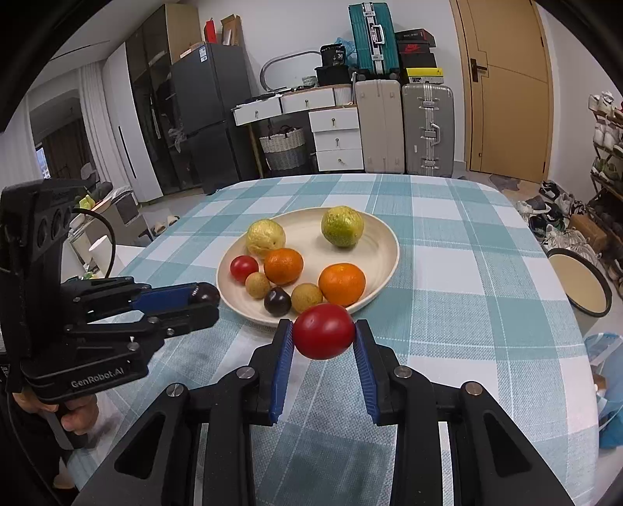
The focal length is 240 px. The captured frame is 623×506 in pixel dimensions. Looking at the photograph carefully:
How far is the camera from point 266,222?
272mm

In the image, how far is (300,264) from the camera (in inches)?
9.40

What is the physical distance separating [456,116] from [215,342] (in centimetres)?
285.2

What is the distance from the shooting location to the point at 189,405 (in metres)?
0.063

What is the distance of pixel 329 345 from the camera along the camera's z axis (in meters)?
0.108

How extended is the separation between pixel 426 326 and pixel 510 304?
0.325 feet

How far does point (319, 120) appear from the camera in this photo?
5.649 feet

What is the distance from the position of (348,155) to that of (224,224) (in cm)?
174.9

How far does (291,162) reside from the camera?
6.577ft

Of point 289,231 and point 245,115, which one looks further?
point 245,115

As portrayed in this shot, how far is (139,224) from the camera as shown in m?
1.429

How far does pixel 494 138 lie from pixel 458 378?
2949 mm

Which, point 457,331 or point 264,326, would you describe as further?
point 264,326

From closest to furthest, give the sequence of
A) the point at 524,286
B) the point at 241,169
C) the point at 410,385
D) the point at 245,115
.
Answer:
the point at 410,385
the point at 524,286
the point at 245,115
the point at 241,169

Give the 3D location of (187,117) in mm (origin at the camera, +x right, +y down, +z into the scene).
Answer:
(-1566, -1756, 2016)

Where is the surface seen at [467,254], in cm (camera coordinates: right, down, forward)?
(17.4, -1.7, 25.1)

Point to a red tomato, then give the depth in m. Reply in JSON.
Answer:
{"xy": [323, 337], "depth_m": 0.108}

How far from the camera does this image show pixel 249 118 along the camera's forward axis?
1883mm
